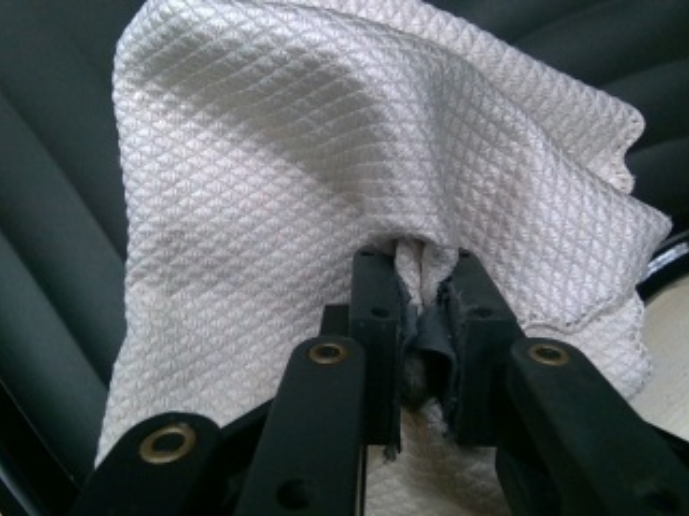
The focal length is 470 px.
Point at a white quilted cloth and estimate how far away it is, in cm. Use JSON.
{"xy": [341, 123], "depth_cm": 10.6}
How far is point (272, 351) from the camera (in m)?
0.139
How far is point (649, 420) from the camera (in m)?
0.200
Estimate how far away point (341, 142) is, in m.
0.110
